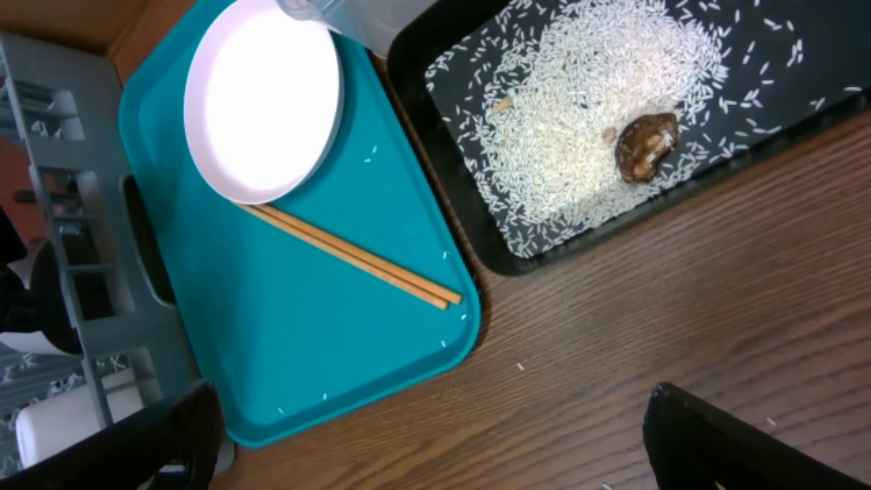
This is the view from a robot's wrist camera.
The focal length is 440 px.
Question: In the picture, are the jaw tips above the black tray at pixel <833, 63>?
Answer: No.

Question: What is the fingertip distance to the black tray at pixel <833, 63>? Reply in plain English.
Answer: The black tray at pixel <833, 63> sits 11.3 inches from the gripper's fingertips.

